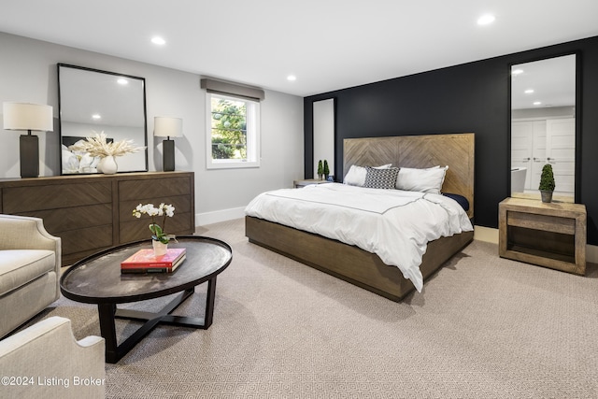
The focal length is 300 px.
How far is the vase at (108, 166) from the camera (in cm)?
364.5
